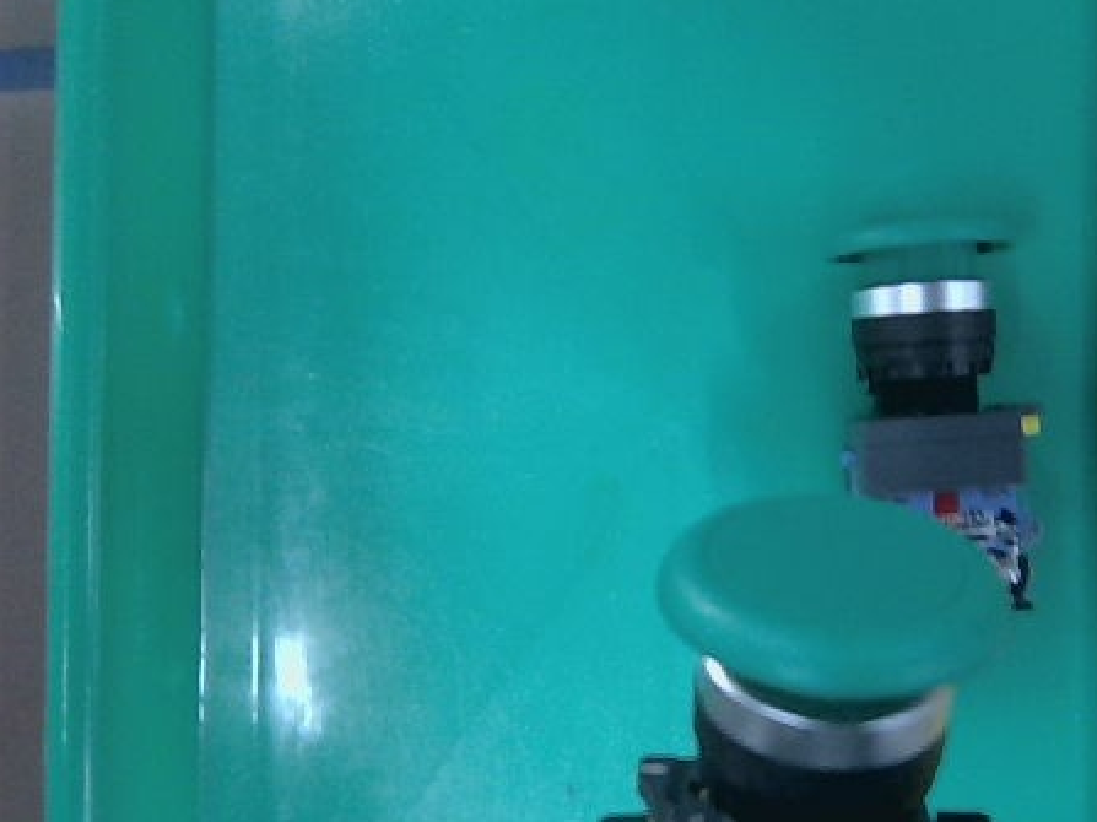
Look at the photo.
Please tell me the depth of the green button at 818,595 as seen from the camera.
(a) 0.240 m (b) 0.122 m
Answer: b
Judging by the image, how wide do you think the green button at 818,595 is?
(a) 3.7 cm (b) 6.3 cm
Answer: a
